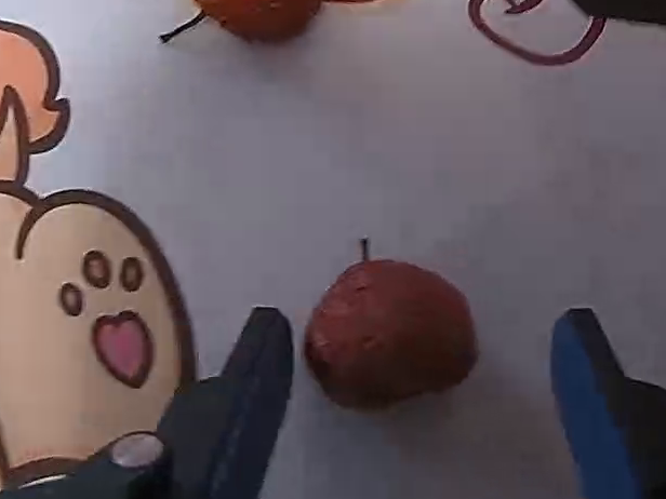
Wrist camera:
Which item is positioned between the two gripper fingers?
The dark red fruit with a stem

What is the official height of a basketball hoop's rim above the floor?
10 feet (about 3.05 metres)

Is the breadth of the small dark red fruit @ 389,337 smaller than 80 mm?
Yes

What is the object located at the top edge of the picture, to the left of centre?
It is a small, round, orange-red fruit with a thin dark stem.

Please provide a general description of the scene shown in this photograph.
A small, reddish, fruit-like object with a short stem rests on a pale surface between two dark gripper fingers. A similar orange-red object is partly visible at the top edge. The surface bears cartoon artwork, including a cream-coloured shape with paw-pad markings and a pink heart on the left.

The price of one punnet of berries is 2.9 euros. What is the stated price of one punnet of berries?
The stated price of one punnet of berries is 2.9 euros.

